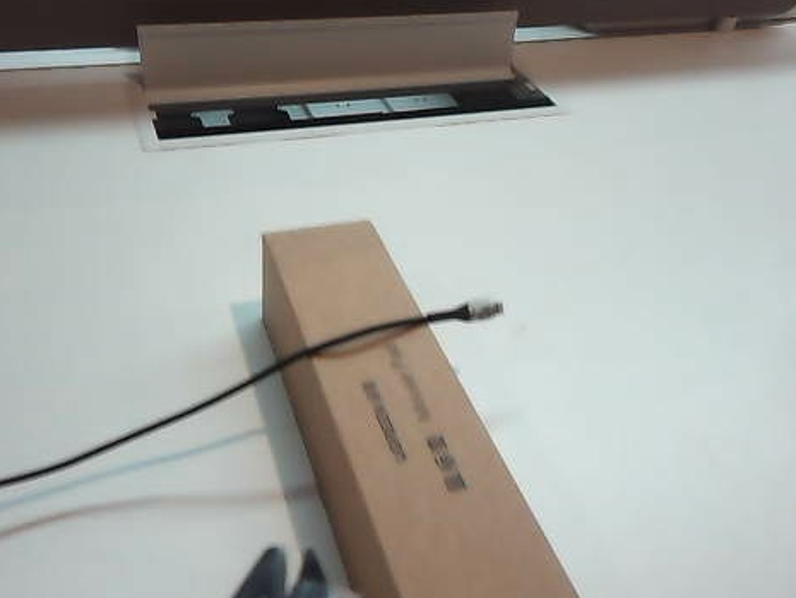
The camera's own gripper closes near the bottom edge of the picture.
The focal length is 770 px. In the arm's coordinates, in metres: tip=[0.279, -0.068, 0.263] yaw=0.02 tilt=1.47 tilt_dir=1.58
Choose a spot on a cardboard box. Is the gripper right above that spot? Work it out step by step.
Cardboard box: pixel (415, 451)
Spot straight below the gripper: below the picture
Gap right in the picture ≈ 0.038 m
Gap up in the picture ≈ 0.169 m
Picture right, in the arm's axes = (cos(yaw), sin(yaw)) = (cos(0.02), sin(0.02)) = (1.000, 0.020)
Picture up, in the arm's axes = (-sin(yaw), cos(yaw)) = (-0.020, 1.000)
Move = gap right × picture right + gap up × picture up = 0.038 × (1.000, 0.020) + 0.169 × (-0.020, 1.000) = (0.035, 0.170) m
Goal = tip + move = (0.279, -0.068) + (0.035, 0.170) = (0.314, 0.102) m
Distance to move = √(0.035² + 0.170²) = 0.174 m
Lined up (within 0.02 m)? 0.174 ≥ 0.02, so no
